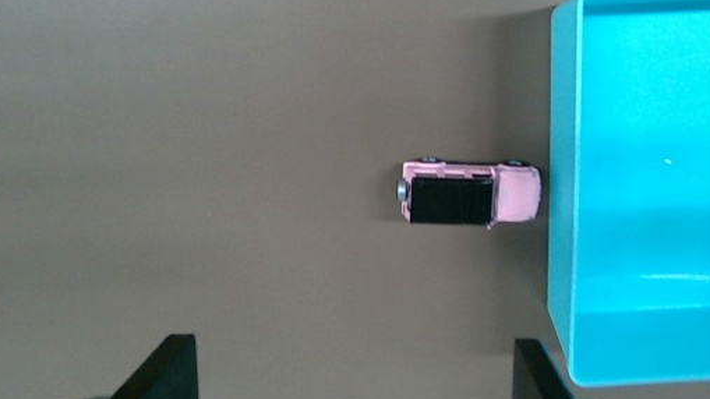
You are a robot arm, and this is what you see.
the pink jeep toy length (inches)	4.9
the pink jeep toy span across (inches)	2.0
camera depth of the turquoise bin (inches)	18.9
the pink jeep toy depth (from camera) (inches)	18.0
